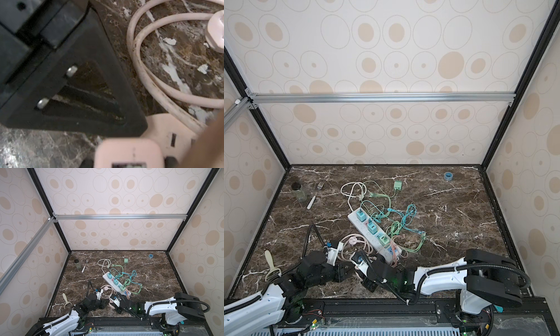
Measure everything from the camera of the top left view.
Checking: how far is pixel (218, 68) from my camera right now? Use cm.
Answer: 20.3 cm
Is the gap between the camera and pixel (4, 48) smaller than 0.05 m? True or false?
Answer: False
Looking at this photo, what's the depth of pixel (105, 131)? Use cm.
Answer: 14.1 cm
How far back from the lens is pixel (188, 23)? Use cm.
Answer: 22.1 cm
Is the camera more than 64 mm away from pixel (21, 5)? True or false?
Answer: True
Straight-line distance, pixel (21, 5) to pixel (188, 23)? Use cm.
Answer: 18.0 cm
